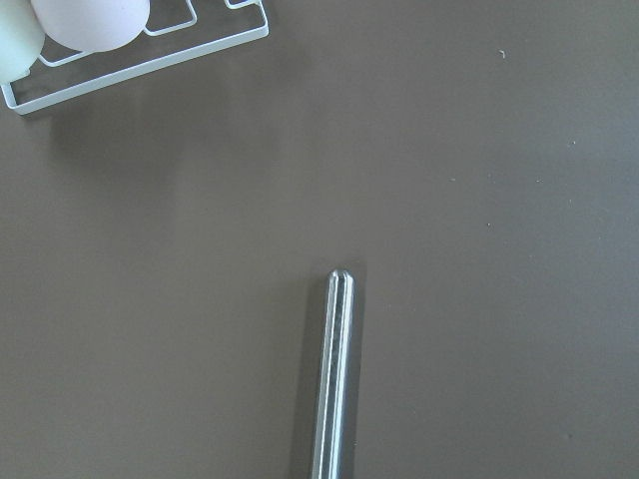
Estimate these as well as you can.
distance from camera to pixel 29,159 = 0.39 metres
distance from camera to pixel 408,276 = 0.40 metres
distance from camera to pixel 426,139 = 0.41 metres
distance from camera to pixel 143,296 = 0.39 metres
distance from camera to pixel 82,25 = 0.30 metres
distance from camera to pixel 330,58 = 0.41 metres
